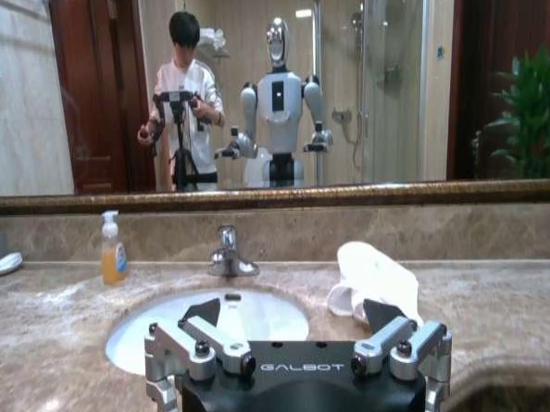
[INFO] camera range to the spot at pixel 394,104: 8.9ft
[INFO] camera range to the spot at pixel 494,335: 1.9ft
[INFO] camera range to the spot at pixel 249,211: 3.0ft
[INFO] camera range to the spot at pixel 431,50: 7.0ft
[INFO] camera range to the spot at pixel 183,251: 3.2ft
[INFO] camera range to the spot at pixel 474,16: 5.8ft
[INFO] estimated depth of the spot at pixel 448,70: 6.4ft
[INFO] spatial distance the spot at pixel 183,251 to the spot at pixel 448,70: 6.3ft
